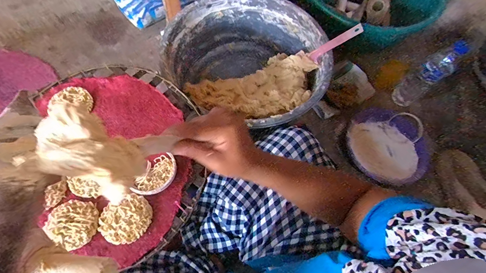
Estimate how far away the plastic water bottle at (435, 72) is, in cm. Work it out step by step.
Edges: (392, 100), (468, 44)
Real size ~ 25.0 cm
Size in the image = sqrt((468 - 392)**2 + (100 - 44)**2) = 94 px
Focal length ~ 260 px
Depth = focal length * real size / size in the image = 260 * 25.0 / 94 = 69.1 cm
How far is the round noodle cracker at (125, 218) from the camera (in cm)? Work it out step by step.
Edges: (98, 218), (152, 218)
Real size ~ 8.6 cm
Size in the image = 152 - 98 = 54 px
Depth = focal length * real size / size in the image = 260 * 8.6 / 54 = 41.4 cm
